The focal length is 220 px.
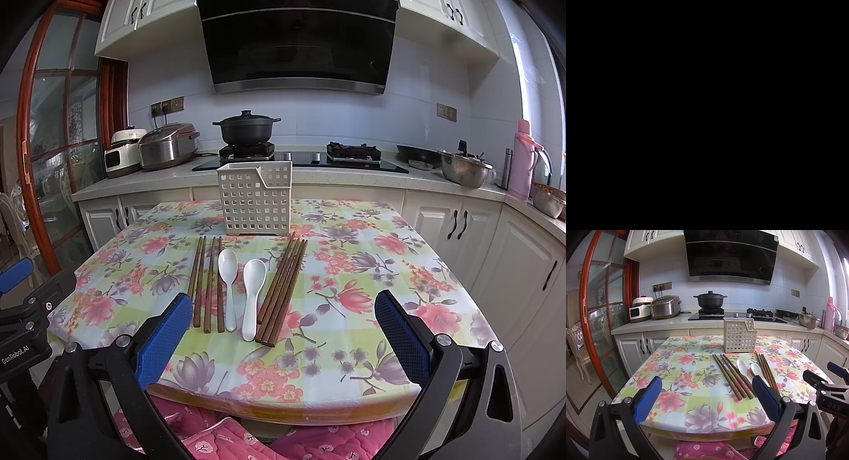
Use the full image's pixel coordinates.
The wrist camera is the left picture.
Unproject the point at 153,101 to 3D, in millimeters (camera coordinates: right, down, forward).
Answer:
(-848, -859, 1030)

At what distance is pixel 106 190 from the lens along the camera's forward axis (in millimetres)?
700

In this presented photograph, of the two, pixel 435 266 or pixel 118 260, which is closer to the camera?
pixel 435 266

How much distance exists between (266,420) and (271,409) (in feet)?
0.108

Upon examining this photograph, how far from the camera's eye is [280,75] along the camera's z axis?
87.8 centimetres

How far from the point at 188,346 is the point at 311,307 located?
0.169 m

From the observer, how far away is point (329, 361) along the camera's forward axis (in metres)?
0.206

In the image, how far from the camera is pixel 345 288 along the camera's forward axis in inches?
12.37

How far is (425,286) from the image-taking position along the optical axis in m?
0.300

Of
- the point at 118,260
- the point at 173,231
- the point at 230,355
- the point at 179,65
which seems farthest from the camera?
the point at 179,65

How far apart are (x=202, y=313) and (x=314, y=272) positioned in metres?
0.188

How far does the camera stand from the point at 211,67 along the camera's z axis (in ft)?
2.677

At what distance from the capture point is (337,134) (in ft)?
3.634

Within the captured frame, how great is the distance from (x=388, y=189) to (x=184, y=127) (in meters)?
0.947

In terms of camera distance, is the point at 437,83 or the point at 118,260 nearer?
the point at 118,260

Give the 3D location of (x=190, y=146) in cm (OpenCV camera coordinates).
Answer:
(-47.9, -44.7, 98.0)

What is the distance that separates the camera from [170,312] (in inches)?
3.37

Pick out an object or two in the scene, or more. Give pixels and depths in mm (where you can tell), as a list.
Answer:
- white perforated utensil holder (255, 198): 427 mm
- steel bowl (463, 172): 570 mm
- pink cushioned chair (253, 441)
- pink flask (523, 159)
- black pot (247, 128): 790 mm
- floral table (371, 269): 354 mm
